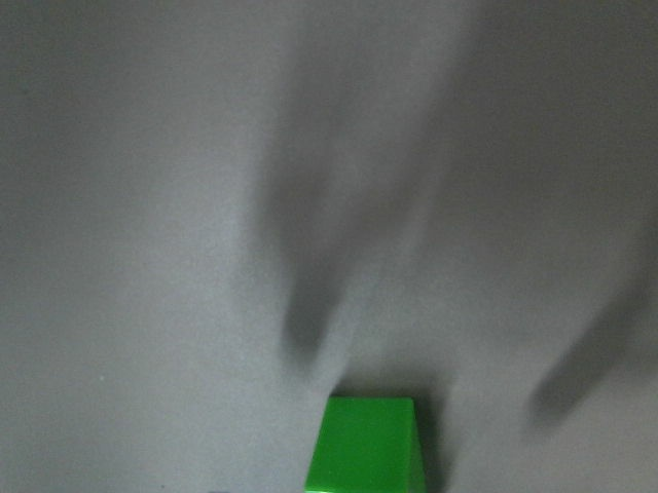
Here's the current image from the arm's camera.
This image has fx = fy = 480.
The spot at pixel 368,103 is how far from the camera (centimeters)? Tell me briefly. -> Roughly 12.1 centimeters.
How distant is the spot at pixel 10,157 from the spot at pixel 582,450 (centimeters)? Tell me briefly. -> Estimated: 21.3 centimeters.
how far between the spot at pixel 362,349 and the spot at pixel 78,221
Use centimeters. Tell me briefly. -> Roughly 10.4 centimeters in a straight line.
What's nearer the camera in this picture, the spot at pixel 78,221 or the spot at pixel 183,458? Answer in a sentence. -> The spot at pixel 78,221 is the nearer one.
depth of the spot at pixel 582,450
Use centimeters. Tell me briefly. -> Maybe 16.3 centimeters.
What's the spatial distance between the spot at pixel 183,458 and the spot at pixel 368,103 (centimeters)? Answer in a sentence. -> It's about 17.4 centimeters.
